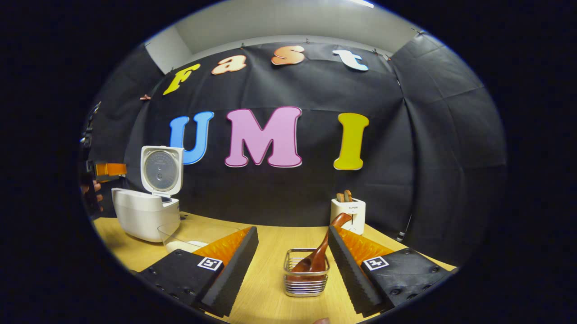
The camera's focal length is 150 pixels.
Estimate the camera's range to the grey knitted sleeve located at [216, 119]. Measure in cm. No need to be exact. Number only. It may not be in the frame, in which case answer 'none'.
none
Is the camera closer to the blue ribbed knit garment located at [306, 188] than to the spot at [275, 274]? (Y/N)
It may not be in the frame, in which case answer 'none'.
none
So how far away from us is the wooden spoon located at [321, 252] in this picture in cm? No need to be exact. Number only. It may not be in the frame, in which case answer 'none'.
21
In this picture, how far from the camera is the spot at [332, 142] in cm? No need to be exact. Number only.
61
